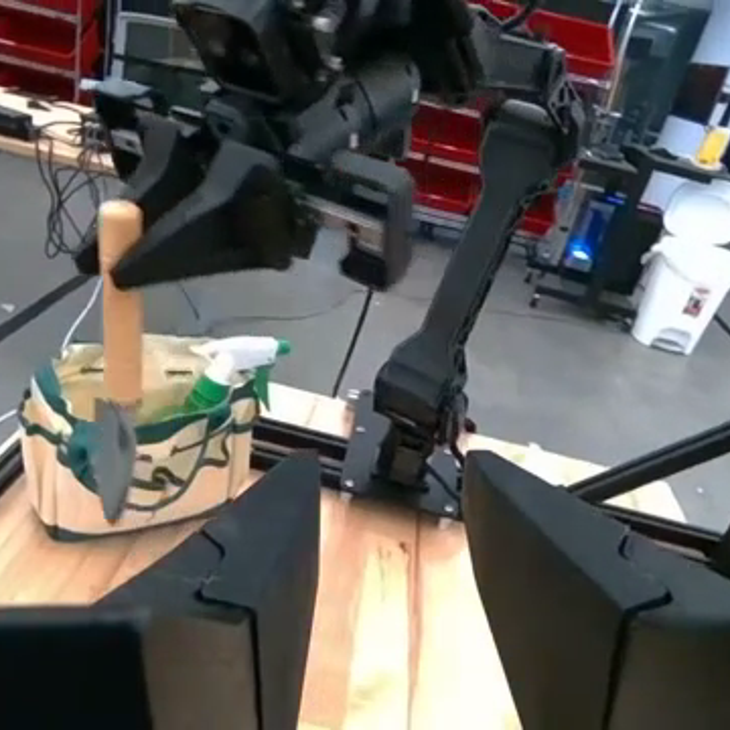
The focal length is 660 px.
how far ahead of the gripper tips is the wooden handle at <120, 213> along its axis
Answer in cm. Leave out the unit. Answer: 16.8
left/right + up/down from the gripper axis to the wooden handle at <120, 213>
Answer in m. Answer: left 0.096, up 0.025
